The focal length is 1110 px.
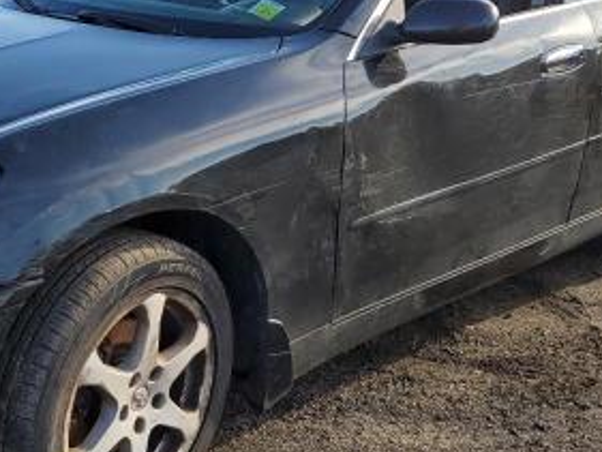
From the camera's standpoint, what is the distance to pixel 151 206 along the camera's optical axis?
2.59 meters

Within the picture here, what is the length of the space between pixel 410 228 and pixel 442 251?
0.70 feet

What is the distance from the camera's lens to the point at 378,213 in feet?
10.6

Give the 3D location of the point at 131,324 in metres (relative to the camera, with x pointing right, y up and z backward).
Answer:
(-0.41, -0.24, -2.68)

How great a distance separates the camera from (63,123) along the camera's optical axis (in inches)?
101

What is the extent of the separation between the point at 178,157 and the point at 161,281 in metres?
0.30

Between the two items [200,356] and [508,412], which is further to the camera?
[508,412]

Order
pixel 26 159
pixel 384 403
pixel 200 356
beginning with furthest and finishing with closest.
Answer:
pixel 384 403 > pixel 200 356 > pixel 26 159

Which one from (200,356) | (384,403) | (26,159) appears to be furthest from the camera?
(384,403)

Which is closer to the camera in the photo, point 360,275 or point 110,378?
point 110,378

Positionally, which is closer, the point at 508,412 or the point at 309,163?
the point at 309,163

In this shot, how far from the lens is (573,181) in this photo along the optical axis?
407 cm

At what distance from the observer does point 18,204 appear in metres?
2.37

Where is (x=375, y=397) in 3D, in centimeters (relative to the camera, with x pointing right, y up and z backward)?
(24, -55, -367)

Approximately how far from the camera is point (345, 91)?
3099mm

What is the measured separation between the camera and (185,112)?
2.74 metres

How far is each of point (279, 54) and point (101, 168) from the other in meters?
0.75

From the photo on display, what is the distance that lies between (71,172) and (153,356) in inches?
21.3

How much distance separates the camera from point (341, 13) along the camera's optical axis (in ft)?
10.6

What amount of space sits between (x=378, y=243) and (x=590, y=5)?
4.61 ft

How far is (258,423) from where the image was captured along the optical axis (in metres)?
3.47

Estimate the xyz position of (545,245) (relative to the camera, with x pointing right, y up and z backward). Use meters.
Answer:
(0.86, -0.07, -4.07)

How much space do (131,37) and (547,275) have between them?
7.74ft
